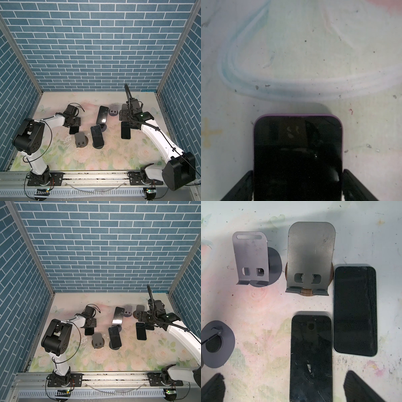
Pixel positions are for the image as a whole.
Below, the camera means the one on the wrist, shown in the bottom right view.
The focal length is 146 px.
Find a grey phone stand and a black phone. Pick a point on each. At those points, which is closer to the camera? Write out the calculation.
Grey phone stand: pixel (217, 343), depth: about 29.1 cm
Black phone: pixel (311, 362), depth: about 25.4 cm
Comparison: 25.4 < 29.1
Closer: black phone
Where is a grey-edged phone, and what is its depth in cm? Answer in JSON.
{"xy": [354, 310], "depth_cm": 25.8}
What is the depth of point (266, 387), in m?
0.266
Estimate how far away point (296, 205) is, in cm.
33.0
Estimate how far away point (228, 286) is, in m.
0.321
